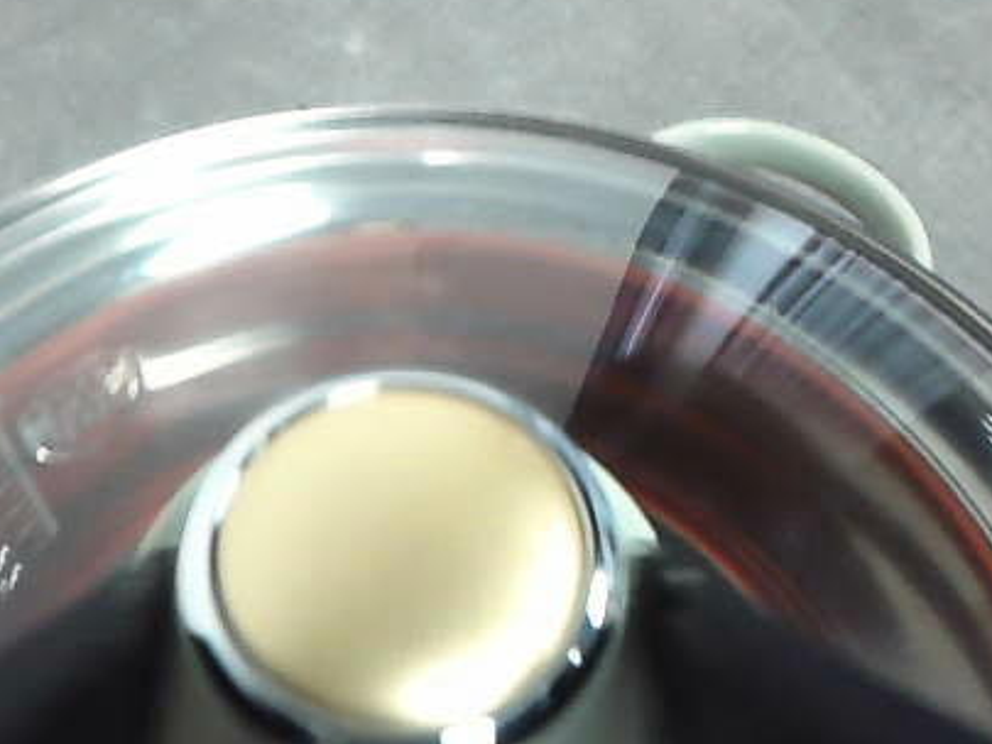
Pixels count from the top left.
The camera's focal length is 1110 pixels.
jaw tip to the knob located at [400, 564] distance: 1.6 cm
